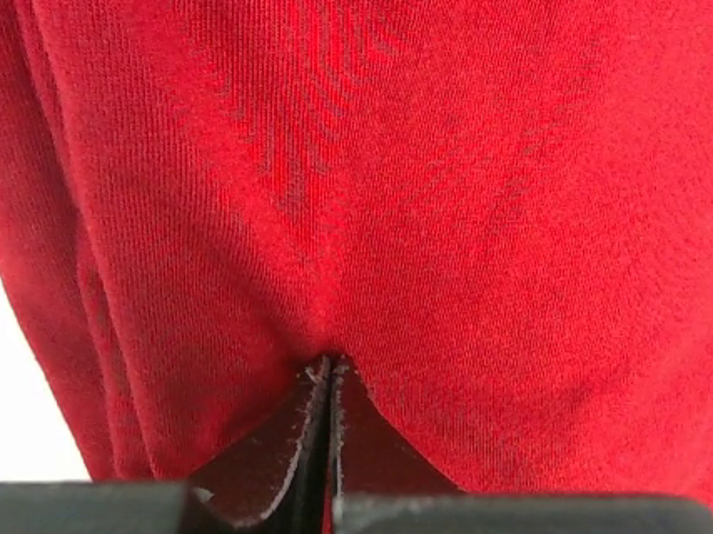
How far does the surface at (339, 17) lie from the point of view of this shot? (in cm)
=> Roughly 12.1 cm.
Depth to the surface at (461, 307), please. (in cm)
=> Estimated at 15.0 cm.
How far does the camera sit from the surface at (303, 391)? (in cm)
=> It's roughly 12.6 cm from the lens.
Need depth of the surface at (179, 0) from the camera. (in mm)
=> 110 mm or so.
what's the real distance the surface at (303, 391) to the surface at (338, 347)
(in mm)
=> Straight line: 20 mm.
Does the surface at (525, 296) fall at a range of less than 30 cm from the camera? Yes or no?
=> yes
